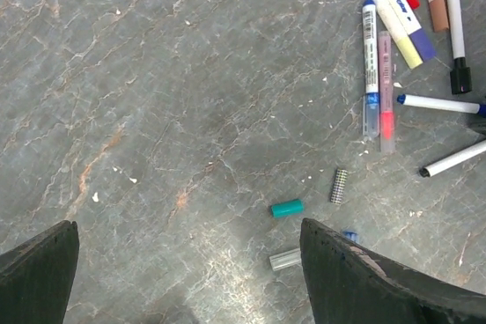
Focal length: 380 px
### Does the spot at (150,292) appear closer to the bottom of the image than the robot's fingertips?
yes

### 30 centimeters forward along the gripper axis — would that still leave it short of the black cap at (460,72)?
no

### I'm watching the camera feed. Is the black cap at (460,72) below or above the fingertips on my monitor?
above

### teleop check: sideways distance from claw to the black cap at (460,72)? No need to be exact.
right by 26 centimeters

